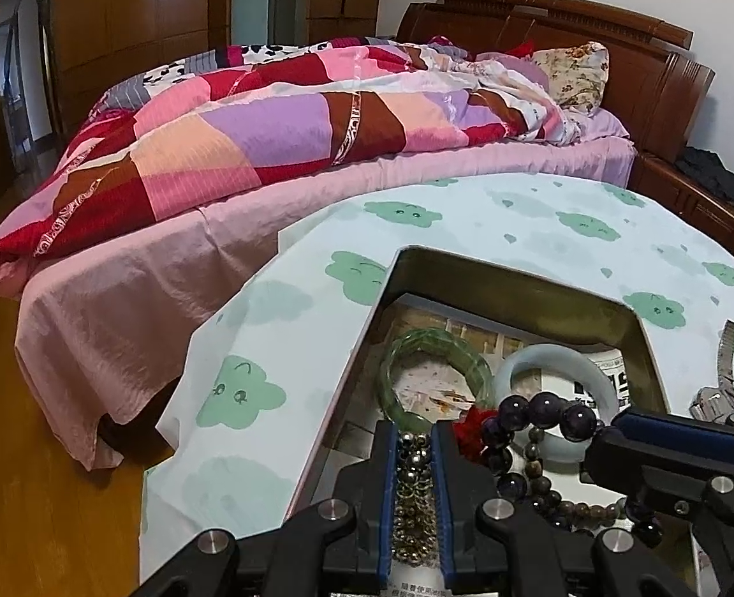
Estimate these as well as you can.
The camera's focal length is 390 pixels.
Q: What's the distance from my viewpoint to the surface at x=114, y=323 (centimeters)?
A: 59.8
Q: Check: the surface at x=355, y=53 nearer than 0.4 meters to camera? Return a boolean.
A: False
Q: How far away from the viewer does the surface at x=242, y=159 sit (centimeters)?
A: 67.3
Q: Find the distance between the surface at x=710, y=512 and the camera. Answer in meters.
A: 0.058
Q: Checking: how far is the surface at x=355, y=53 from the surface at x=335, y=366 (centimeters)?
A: 118.0
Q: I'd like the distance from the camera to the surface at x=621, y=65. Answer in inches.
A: 46.8
